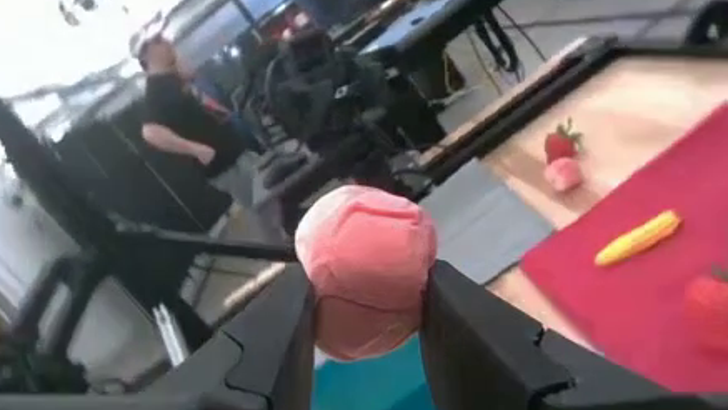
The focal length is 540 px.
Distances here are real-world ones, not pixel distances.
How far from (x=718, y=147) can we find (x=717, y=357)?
212 mm

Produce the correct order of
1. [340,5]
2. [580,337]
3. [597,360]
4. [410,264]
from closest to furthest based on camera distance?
[597,360] → [410,264] → [580,337] → [340,5]

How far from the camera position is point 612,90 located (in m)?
0.681

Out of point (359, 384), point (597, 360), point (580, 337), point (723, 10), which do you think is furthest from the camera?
point (723, 10)

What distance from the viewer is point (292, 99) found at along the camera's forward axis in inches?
22.59

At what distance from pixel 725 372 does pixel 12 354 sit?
33.16 inches

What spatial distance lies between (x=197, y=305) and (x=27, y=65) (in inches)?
146.43

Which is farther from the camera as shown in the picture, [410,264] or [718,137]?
[718,137]

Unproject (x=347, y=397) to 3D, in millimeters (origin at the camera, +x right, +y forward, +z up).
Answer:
(-15, 456, -160)

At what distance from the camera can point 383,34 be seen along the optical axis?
57.15 inches

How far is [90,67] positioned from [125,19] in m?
0.434

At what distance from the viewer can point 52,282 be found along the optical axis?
2.867 feet

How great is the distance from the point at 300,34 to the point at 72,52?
3.777 metres

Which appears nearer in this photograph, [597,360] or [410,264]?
[597,360]

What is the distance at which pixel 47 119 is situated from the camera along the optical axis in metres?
3.695

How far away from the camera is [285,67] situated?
0.581m

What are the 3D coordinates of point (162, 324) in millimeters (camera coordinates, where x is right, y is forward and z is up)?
(-291, 761, -172)

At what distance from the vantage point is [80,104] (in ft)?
12.280

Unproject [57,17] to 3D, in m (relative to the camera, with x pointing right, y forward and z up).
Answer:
(-2.158, 3.576, 1.321)

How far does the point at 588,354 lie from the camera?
0.070 meters

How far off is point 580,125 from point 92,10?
389.4cm

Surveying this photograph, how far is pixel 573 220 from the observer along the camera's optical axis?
51.9 centimetres

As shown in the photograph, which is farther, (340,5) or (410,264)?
(340,5)
